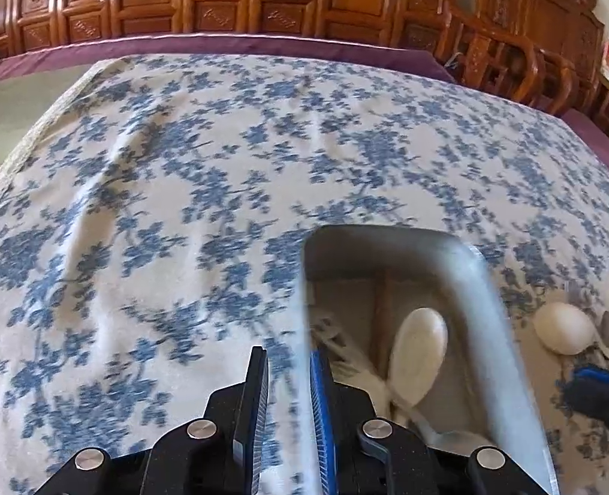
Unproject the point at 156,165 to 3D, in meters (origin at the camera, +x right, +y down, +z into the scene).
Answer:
(-0.142, -0.080, 0.332)

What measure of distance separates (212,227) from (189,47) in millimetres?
894

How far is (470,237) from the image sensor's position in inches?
12.81

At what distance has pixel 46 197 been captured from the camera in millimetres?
288

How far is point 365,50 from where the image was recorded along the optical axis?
105.5 cm

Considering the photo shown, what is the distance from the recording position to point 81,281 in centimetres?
23.2

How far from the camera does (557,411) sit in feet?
0.690

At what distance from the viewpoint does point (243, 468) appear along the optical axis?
0.070 m

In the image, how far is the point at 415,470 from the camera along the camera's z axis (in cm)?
6.3

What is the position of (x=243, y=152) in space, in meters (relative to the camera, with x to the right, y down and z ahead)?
(-0.061, -0.098, 0.365)

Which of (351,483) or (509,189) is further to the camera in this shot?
(509,189)

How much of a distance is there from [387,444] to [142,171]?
1.078 ft

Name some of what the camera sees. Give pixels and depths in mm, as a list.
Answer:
- tablecloth [147,231]: 275 mm
- soup spoon [564,330]: 241 mm

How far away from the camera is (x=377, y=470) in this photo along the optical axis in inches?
2.69

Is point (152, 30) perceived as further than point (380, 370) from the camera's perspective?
Yes

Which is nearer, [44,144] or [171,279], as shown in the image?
[171,279]

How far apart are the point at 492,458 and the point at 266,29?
130.8cm

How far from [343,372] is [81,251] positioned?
213 mm
